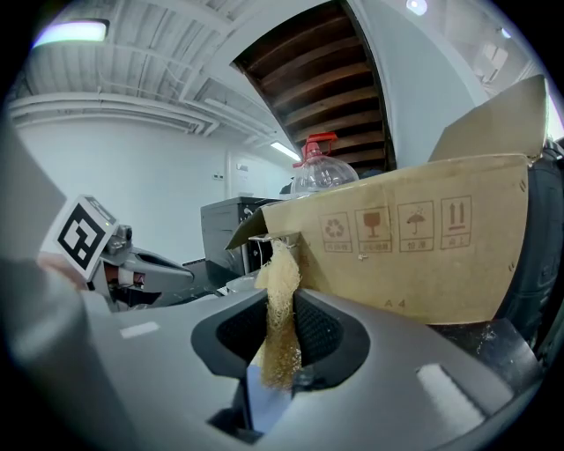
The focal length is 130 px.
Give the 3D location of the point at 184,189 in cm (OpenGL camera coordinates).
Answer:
(-157.7, 51.8, -178.6)

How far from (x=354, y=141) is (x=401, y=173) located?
1.811m

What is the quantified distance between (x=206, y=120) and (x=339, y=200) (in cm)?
238.8

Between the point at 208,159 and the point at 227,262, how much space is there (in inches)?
85.86

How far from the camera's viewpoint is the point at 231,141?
2.401 meters

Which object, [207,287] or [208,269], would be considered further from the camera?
[208,269]

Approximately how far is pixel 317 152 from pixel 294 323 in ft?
1.565

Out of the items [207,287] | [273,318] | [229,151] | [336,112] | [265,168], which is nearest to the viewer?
[273,318]

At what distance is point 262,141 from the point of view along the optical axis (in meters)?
2.641

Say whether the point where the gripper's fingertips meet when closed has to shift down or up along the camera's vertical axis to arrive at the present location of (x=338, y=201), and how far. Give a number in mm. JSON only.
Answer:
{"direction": "up", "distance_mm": 86}

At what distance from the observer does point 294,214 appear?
0.257 meters

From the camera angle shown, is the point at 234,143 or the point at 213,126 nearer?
the point at 213,126

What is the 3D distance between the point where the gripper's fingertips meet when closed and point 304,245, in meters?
0.160

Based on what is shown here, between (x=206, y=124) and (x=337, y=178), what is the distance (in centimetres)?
244.7

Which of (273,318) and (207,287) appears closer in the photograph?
(273,318)

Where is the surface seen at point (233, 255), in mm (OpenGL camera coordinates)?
(-266, -177, -666)

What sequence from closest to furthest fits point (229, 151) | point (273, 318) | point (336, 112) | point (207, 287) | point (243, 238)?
point (273, 318) < point (207, 287) < point (243, 238) < point (336, 112) < point (229, 151)

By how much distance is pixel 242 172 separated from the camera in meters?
2.731

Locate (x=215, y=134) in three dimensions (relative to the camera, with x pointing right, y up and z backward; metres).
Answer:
(-1.311, 1.684, -2.096)

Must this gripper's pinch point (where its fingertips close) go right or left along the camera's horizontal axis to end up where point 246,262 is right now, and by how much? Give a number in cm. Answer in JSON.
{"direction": "left", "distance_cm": 17.7}

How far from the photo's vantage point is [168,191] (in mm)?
1586

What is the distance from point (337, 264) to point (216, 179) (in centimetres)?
258.4

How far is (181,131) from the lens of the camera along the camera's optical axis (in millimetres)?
1589

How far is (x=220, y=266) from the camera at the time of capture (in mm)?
525

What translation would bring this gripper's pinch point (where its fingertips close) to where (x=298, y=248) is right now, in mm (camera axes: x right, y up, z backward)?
(35, 0, -155)

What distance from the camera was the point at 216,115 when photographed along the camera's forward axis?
5.255ft

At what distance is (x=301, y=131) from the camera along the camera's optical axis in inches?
64.78
